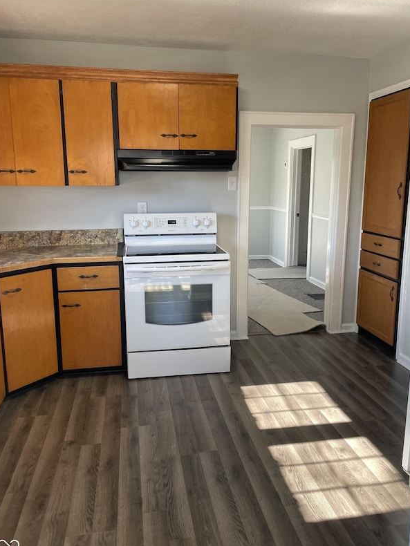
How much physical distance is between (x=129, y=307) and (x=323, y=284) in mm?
3431

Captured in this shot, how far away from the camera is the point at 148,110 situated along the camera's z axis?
309 cm

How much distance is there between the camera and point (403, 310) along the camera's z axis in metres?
3.26

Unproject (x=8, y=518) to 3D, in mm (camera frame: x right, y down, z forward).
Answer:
(-817, 1023, 1800)

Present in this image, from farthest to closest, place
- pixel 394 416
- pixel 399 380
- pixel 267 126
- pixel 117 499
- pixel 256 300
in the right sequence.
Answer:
pixel 256 300 > pixel 267 126 > pixel 399 380 > pixel 394 416 > pixel 117 499

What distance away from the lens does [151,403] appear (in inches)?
108

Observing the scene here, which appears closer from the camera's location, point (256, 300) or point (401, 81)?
point (401, 81)

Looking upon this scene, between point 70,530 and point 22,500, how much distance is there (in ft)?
1.00

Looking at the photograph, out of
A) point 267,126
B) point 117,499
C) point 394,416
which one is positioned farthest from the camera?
point 267,126

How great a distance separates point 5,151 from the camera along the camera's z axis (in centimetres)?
298

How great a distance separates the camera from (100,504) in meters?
1.88

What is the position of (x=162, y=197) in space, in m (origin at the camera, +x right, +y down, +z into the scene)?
(-0.35, -0.62, 3.52)

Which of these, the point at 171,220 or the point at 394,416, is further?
the point at 171,220

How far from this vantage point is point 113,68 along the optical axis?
10.6ft

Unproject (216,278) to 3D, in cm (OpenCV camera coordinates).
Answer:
(8, 4, 307)

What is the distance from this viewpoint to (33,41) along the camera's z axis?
3118 mm

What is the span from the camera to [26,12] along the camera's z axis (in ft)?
8.55

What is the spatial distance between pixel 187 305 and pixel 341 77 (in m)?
2.33

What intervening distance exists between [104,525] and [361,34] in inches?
132

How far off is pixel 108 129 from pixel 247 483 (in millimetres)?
2446

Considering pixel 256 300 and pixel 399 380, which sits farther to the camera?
pixel 256 300

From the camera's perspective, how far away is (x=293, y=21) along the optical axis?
2754mm

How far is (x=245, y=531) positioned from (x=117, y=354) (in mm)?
1673
